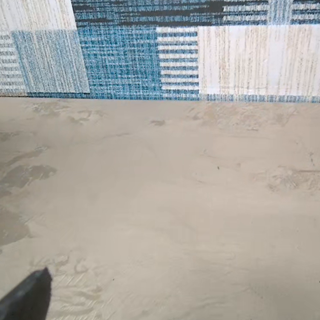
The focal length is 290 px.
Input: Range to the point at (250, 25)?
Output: Around 42 centimeters.
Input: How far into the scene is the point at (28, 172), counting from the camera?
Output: Around 37 centimeters.
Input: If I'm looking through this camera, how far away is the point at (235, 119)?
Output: Around 41 centimeters.
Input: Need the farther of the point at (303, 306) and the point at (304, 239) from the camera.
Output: The point at (304, 239).
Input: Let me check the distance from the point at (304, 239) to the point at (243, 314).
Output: Around 9 centimeters.
